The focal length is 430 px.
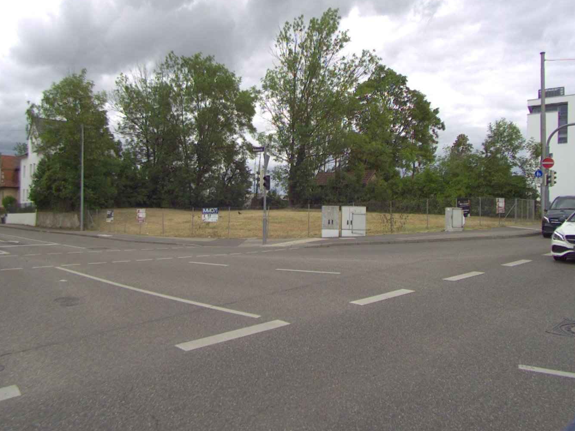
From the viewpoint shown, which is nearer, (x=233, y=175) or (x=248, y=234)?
(x=248, y=234)

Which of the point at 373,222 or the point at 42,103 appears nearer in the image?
the point at 373,222

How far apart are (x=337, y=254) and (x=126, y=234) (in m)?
15.7

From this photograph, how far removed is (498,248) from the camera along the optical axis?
14.0 meters

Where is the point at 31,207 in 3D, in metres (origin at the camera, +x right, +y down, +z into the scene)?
(-28.16, -0.82, 44.63)

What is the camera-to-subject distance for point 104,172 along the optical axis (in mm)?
40504

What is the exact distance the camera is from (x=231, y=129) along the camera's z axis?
47.8 m

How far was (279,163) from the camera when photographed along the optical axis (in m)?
37.2

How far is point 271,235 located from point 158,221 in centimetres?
1375

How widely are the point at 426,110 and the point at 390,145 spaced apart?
10.8 meters

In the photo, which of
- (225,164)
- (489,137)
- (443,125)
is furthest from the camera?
(443,125)

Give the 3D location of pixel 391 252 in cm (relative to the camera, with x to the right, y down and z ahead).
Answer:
(314, 107, 1335)

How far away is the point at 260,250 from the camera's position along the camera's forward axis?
14.9 metres

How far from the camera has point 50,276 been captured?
27.2ft

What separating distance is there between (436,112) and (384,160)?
12.2 m

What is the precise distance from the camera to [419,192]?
3630cm

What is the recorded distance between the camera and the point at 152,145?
44036mm

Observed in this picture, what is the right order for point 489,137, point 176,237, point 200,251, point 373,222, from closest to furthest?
point 200,251 → point 176,237 → point 373,222 → point 489,137

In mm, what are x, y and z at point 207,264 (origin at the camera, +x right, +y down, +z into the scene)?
(-1990, 1167, 10445)

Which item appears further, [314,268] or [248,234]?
[248,234]

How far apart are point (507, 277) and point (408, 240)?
881 centimetres

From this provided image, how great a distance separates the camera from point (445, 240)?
17.4 metres

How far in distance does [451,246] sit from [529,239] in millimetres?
4726
